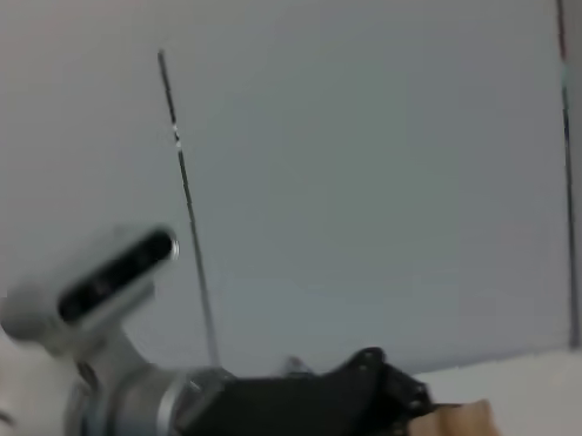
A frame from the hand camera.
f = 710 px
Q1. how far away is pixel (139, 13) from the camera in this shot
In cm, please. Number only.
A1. 68.4

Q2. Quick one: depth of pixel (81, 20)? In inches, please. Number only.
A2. 26.8

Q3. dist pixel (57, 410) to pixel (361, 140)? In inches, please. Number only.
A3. 17.1

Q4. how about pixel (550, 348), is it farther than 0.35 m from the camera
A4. yep

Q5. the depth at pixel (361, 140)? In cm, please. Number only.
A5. 73.4

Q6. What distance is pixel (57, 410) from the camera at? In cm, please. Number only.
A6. 39.5

